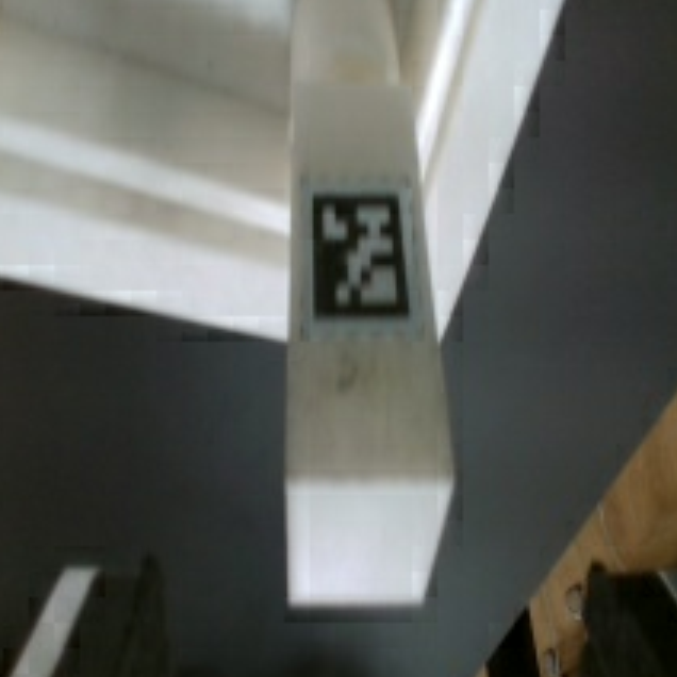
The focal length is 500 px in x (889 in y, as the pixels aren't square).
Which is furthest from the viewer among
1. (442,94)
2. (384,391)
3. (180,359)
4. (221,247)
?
(180,359)

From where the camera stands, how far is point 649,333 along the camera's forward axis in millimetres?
240

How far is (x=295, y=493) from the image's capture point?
3.74 inches

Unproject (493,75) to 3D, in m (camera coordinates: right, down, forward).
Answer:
(0.044, -0.042, 0.142)

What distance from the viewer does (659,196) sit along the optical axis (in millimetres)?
204

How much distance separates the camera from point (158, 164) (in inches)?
6.19

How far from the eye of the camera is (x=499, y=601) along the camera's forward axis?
363 mm

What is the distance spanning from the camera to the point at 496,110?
0.15 m

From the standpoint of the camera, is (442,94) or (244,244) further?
(244,244)

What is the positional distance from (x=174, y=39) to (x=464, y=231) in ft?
0.33

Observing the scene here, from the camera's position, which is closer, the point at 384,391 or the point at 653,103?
the point at 384,391

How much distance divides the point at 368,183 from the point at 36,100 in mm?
106

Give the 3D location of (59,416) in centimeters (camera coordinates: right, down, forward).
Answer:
(-13.6, 2.1, 24.7)

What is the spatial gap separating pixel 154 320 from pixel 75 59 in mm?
74

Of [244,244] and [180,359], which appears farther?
[180,359]

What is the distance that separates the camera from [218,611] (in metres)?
0.35

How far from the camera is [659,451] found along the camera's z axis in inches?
60.79

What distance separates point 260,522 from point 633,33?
0.23 m

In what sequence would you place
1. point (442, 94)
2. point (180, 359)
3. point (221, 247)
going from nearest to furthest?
point (442, 94) → point (221, 247) → point (180, 359)

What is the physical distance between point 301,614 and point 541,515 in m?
0.17

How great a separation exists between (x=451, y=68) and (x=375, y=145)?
0.03 meters

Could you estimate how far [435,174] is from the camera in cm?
15.7

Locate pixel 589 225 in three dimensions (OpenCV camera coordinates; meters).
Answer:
(0.103, -0.026, 0.208)
